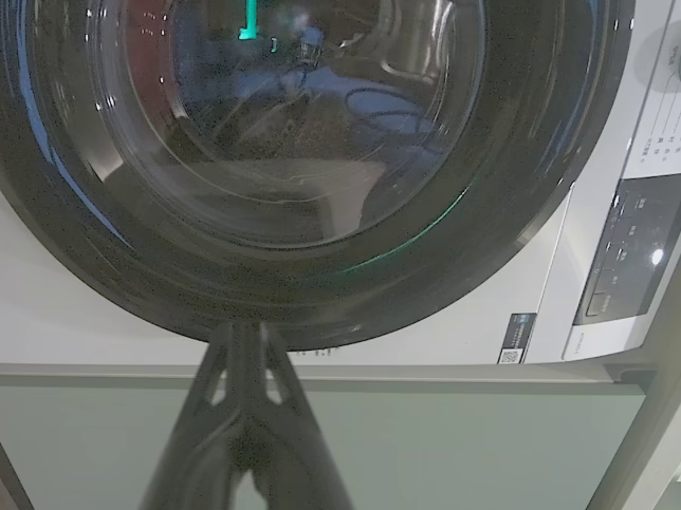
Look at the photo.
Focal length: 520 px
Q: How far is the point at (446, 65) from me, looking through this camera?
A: 426mm
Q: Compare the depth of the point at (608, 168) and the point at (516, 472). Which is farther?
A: The point at (516, 472)
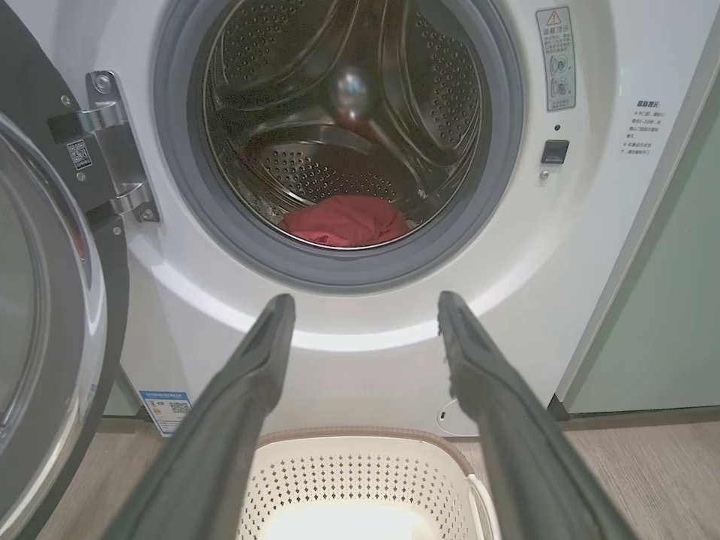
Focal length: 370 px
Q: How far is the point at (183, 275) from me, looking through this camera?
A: 427mm
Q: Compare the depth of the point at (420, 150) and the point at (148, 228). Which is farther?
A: The point at (420, 150)
